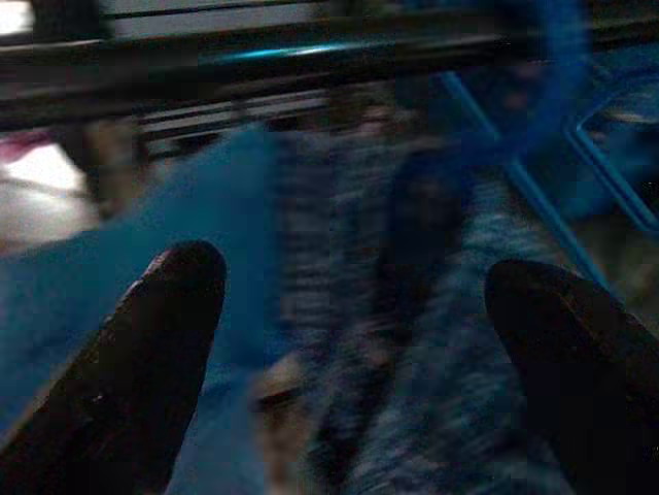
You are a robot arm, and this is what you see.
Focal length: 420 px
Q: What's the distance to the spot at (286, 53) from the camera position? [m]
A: 0.132 meters
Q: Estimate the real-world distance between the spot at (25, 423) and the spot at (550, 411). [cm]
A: 8.3 centimeters
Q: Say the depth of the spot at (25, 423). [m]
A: 0.054 meters
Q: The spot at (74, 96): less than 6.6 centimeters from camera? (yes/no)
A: No
